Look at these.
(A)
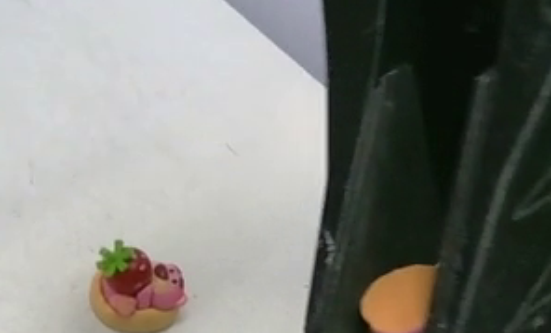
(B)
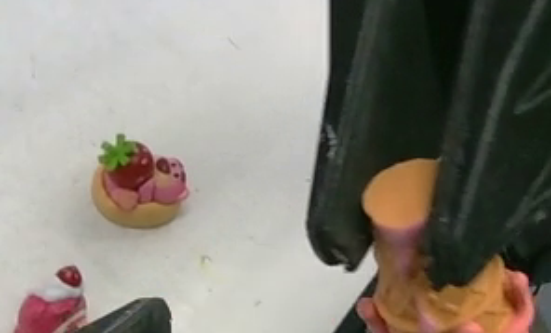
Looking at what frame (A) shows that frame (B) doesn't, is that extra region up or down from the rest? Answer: Up.
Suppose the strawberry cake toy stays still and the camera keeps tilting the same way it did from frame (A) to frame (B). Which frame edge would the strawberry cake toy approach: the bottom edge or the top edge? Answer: The top edge.
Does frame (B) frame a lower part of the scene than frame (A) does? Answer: Yes.
